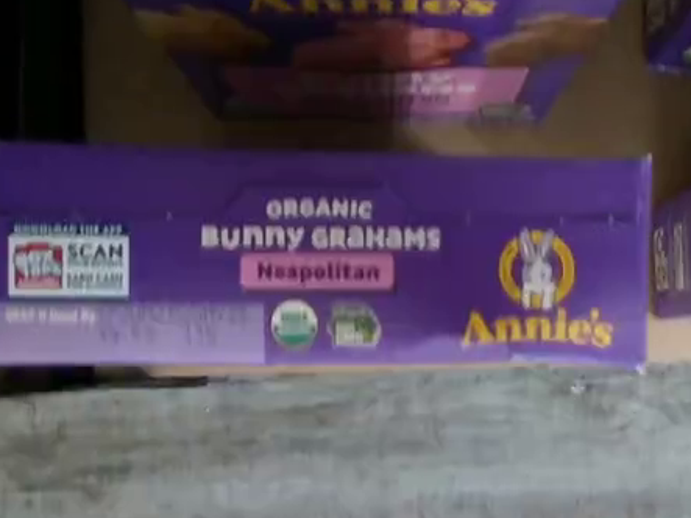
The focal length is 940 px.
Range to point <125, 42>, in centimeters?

41.8 centimeters

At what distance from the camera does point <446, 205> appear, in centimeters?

19.4 centimeters

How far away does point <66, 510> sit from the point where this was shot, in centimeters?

46.8 centimeters

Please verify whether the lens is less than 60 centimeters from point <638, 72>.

yes

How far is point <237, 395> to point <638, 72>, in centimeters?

24.0 centimeters

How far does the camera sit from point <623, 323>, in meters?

0.191 meters

